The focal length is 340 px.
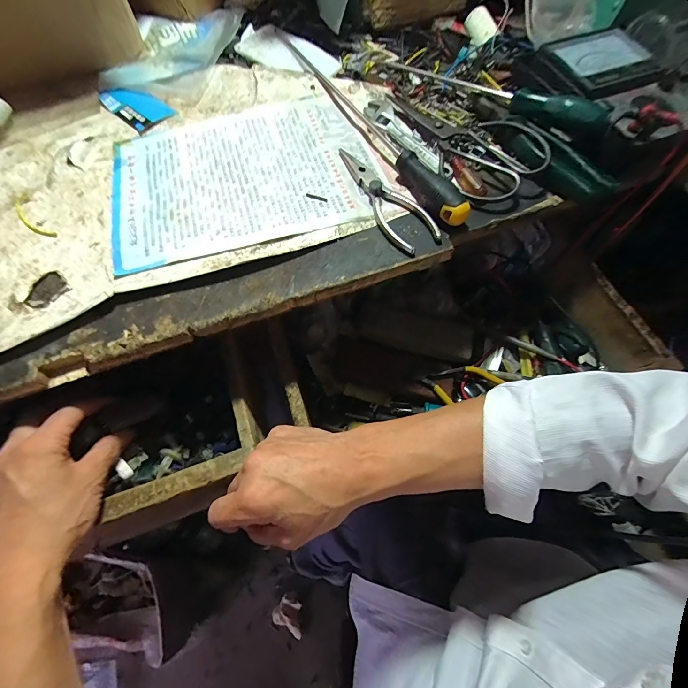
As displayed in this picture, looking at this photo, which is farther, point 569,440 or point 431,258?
point 431,258

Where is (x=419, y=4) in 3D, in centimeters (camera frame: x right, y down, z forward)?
(10.1, -45.4, 44.8)

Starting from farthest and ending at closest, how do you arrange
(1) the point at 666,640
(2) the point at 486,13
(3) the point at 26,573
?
(2) the point at 486,13 → (1) the point at 666,640 → (3) the point at 26,573

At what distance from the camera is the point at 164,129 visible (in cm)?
39.3

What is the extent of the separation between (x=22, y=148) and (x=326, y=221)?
1.213ft

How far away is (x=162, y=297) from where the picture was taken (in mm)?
294

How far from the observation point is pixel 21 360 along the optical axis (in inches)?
10.53

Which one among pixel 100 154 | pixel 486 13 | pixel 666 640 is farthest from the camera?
pixel 486 13

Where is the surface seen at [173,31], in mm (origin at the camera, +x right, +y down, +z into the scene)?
(-234, -430, 460)

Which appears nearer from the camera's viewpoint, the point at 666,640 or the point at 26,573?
the point at 26,573

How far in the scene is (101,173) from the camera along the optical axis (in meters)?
0.36

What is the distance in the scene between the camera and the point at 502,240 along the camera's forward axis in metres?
0.46

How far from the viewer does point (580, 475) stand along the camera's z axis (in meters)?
0.27

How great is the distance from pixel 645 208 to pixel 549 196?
16.0 cm

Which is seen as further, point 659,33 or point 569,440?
point 659,33

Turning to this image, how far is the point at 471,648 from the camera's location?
14.35 inches

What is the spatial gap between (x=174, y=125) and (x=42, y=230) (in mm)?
188

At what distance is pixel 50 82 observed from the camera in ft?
1.38

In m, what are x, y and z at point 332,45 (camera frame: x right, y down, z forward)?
(-0.015, -0.417, 0.467)

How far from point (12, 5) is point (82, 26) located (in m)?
0.06

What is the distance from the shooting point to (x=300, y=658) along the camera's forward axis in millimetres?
810

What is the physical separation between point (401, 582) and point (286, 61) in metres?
0.71

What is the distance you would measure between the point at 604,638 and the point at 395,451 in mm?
229
